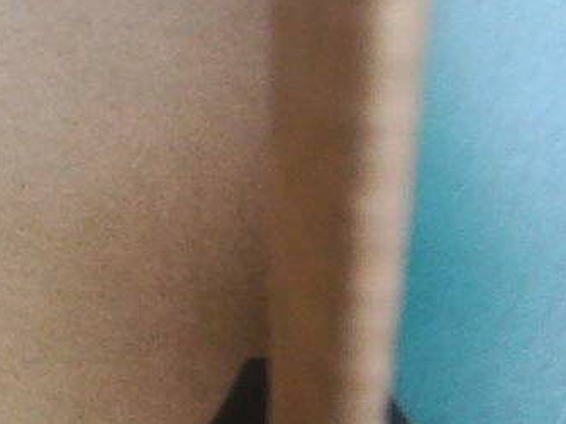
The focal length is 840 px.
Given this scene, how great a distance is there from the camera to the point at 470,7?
0.627 feet

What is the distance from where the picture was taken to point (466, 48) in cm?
19.3

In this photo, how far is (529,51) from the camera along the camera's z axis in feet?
0.63

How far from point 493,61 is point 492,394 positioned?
81 millimetres

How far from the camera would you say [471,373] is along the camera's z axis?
0.21m

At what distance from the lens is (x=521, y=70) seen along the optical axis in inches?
7.57

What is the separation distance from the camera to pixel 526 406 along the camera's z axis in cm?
20.7

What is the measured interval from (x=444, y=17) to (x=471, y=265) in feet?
0.20

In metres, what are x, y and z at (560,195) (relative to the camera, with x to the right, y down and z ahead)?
(0.065, -0.004, 0.196)

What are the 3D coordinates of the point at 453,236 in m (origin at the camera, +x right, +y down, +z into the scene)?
(0.041, 0.006, 0.202)

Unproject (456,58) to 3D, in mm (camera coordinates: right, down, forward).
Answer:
(40, -36, 194)

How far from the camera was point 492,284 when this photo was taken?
203mm

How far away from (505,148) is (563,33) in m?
0.03

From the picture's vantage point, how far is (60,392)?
0.18 meters

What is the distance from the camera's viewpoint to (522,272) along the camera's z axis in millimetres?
201

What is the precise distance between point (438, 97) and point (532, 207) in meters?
0.04
